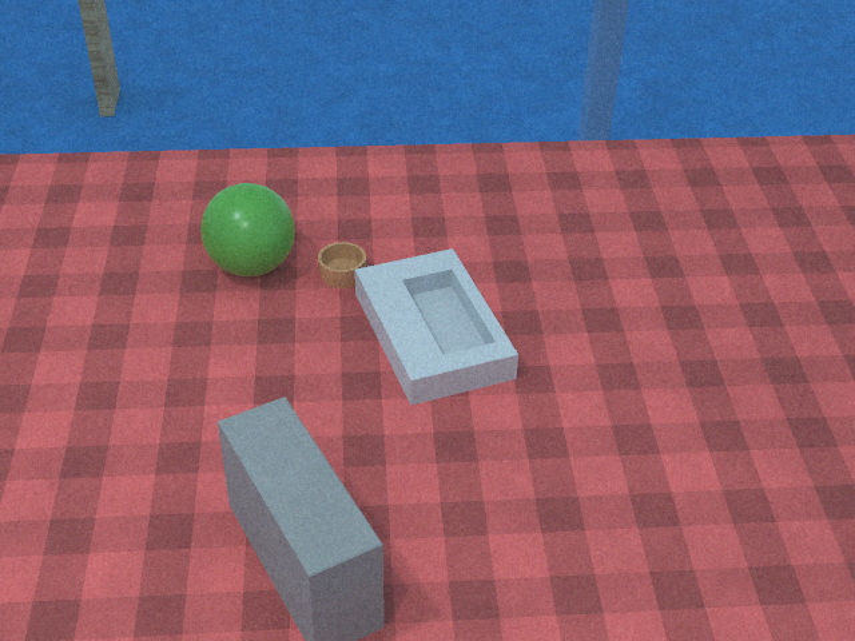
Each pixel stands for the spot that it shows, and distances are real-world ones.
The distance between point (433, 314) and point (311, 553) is 27.2 centimeters.
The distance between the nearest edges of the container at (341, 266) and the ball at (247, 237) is 2.0 centimeters.
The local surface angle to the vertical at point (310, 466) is 90°.
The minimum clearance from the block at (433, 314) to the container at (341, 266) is 0.6 centimeters.
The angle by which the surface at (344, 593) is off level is 90°.
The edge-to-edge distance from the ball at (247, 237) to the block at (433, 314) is 5.0 centimeters.
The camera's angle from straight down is 49°.
